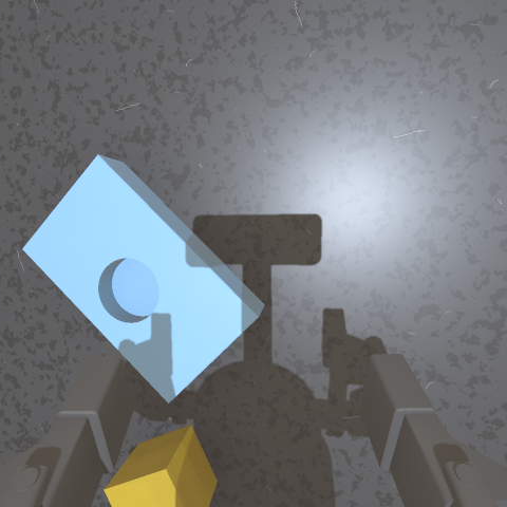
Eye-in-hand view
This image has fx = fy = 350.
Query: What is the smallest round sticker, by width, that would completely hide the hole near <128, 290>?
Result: 34 mm
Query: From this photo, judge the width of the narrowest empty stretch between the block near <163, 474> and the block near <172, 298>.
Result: 26 mm
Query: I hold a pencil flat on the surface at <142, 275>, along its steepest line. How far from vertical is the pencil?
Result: 90 deg
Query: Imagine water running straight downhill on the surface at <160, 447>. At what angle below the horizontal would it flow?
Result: 90 deg
